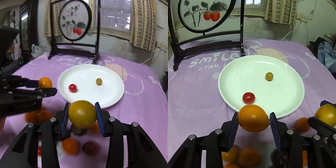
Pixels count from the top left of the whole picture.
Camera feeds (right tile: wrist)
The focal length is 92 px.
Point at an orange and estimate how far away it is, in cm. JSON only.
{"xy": [253, 118], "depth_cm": 9.7}
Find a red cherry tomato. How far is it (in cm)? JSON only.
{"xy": [249, 98], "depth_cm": 22.0}
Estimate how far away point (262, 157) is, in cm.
15.9
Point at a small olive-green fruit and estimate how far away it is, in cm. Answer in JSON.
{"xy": [269, 76], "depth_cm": 28.4}
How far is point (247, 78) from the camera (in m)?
0.298
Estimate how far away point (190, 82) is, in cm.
26.7
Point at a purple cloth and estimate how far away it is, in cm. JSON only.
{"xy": [179, 100], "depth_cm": 21.8}
